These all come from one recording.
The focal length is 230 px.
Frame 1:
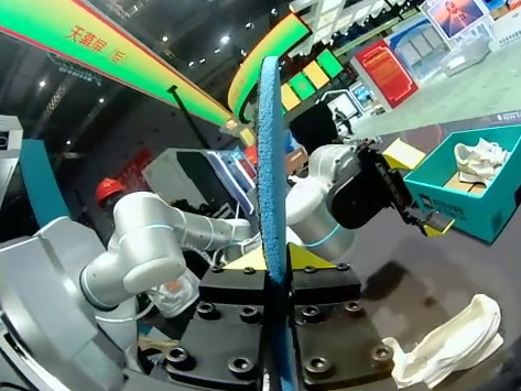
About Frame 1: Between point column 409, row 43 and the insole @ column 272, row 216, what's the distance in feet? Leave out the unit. 28.0
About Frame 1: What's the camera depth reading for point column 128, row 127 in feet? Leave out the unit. 23.4
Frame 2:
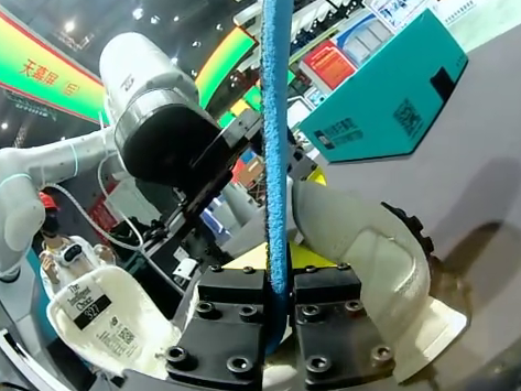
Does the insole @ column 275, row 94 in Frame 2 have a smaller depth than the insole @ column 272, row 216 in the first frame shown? Yep
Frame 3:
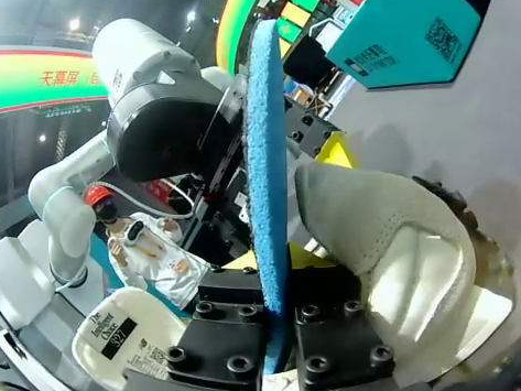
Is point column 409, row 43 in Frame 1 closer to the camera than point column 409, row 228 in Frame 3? Nope
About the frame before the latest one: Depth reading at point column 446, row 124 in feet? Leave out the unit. 0.8
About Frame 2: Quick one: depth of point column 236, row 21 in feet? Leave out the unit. 20.5
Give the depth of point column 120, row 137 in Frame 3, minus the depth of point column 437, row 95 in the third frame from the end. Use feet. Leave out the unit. -12.7
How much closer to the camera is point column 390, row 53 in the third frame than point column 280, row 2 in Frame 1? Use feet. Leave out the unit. 17.5
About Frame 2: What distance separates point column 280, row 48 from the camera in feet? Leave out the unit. 0.2
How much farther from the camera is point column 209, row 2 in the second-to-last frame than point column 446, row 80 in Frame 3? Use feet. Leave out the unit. 16.1
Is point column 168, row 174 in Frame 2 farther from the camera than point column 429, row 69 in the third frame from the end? Nope
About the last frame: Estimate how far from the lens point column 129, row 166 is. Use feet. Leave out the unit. 0.4
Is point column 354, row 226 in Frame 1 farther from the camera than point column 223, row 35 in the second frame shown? Nope
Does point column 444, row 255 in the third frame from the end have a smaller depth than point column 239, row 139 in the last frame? Nope
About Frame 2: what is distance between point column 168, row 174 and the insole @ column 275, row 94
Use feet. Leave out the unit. 0.4
